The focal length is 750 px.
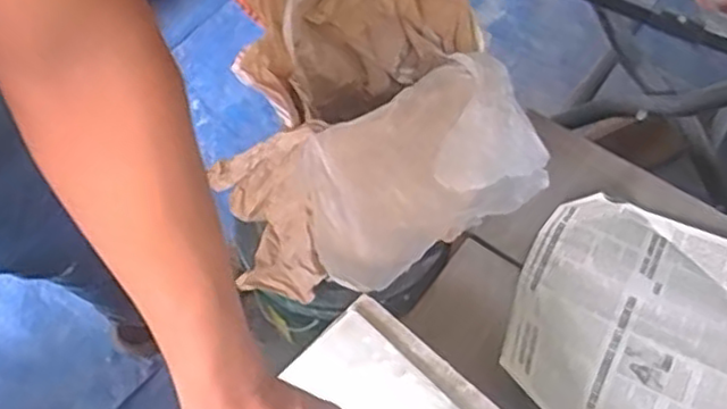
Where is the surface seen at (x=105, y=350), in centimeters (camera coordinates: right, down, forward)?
(-44.7, 25.3, 129.9)

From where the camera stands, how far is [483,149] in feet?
2.517

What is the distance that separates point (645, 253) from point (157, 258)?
60.2 centimetres

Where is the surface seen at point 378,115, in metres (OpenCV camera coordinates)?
(0.015, -0.089, 0.748)

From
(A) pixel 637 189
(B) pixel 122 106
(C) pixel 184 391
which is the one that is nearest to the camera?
(B) pixel 122 106

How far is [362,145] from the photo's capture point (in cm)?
73.9

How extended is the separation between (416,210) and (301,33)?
232mm

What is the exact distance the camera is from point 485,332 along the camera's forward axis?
77.3 cm

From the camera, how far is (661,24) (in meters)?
0.913

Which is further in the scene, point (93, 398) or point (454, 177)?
point (93, 398)

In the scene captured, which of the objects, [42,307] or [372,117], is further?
[42,307]

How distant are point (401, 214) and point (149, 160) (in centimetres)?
37.7

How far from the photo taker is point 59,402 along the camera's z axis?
1.247 m

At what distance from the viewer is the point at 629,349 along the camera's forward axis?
78.0cm

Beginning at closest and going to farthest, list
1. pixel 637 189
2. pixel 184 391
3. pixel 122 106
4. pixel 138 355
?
1. pixel 122 106
2. pixel 184 391
3. pixel 637 189
4. pixel 138 355

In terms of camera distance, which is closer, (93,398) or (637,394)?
(637,394)

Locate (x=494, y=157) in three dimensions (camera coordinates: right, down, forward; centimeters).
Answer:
(13.4, -4.8, 76.6)

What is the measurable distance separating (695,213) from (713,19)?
22.8 cm

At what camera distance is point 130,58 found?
1.191 feet

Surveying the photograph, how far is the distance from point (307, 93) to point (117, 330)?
24.84 inches

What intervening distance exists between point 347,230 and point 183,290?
0.337m

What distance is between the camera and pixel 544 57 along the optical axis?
164.2 centimetres

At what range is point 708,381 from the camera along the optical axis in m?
0.758
